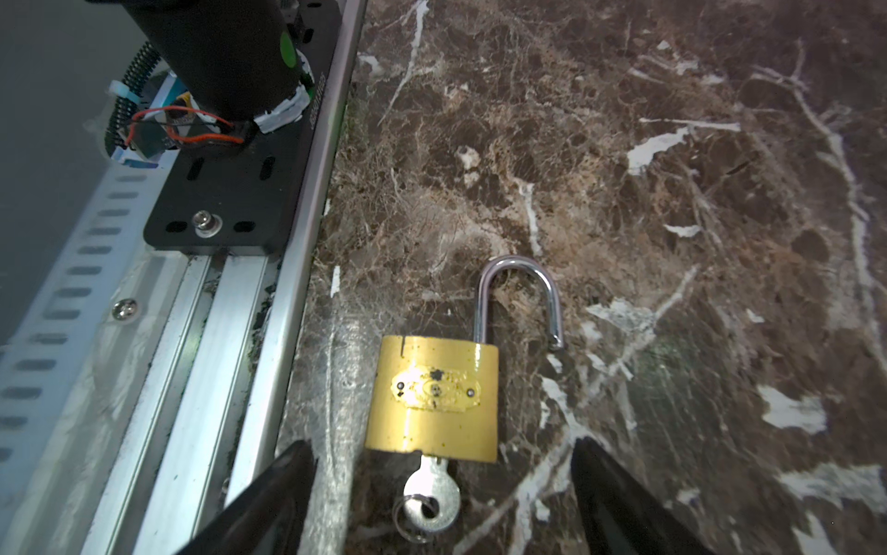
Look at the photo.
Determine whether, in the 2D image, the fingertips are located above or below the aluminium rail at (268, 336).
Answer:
below
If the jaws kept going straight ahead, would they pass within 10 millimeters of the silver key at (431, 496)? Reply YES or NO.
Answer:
NO
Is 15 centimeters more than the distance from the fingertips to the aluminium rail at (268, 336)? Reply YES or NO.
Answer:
YES
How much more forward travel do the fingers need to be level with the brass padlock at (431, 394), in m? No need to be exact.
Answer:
0.02
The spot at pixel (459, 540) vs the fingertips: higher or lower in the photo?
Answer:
lower
